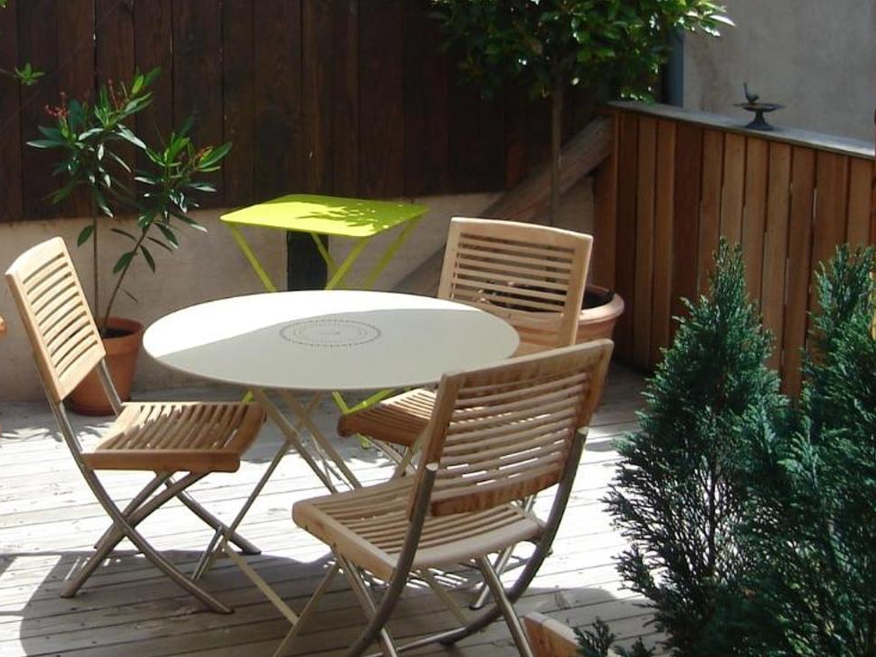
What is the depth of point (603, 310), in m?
6.129
